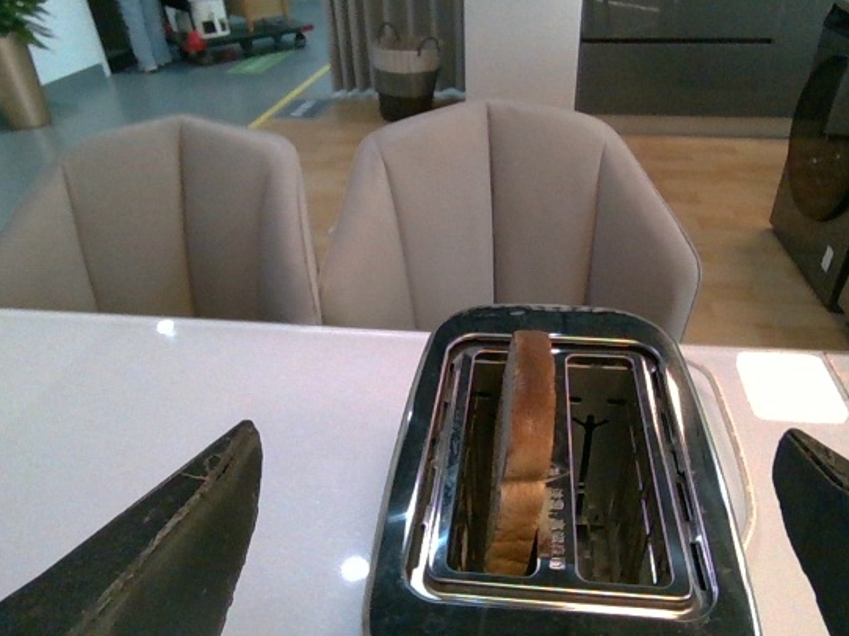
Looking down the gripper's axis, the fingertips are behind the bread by 12.9 centimeters.
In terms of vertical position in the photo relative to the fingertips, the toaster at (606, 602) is further down.
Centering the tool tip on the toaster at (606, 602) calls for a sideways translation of 4.5 centimeters right.
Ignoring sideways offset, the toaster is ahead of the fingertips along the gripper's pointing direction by 7.1 centimeters.
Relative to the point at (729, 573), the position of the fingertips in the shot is higher.
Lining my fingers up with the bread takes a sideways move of 1.7 centimeters right.
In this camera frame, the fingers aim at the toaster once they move down.
